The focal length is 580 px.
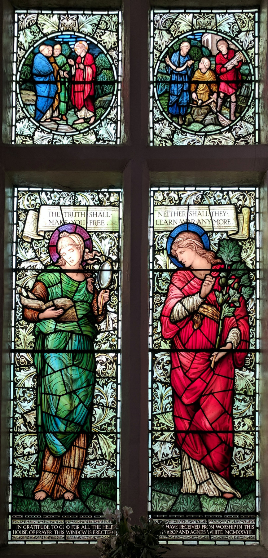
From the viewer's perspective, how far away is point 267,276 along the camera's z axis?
11.0ft

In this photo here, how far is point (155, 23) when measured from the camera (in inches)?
143

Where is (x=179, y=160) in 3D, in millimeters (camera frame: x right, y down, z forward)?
(264, -691, 3369)

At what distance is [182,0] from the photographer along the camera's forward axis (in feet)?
11.7

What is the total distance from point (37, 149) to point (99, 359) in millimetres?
1292

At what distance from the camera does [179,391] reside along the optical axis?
3387 mm

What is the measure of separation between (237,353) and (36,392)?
1.21 metres

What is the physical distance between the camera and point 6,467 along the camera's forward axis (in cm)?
332

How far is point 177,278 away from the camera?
348cm

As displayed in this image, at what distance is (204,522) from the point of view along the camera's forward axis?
3289 millimetres

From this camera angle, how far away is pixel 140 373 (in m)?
3.23

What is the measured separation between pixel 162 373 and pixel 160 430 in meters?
0.33

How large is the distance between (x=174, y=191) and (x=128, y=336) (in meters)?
0.95

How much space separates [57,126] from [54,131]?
0.03 meters

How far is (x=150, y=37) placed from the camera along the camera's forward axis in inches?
142

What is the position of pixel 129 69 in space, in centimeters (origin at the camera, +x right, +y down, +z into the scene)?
(-3, -124, 341)

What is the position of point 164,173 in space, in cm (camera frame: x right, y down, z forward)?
(18, -62, 339)

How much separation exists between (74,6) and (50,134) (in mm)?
840
